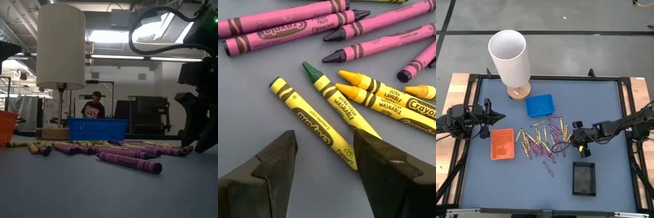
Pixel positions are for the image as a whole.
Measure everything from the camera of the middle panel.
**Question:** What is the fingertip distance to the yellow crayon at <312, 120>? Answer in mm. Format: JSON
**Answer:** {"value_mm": 13}

